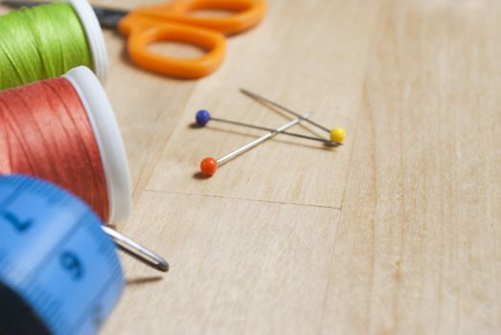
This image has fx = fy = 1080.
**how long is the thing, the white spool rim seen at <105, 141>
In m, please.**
0.029 m.

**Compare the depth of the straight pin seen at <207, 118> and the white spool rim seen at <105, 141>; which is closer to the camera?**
The white spool rim.

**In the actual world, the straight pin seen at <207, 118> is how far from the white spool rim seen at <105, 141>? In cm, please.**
4.5 cm.

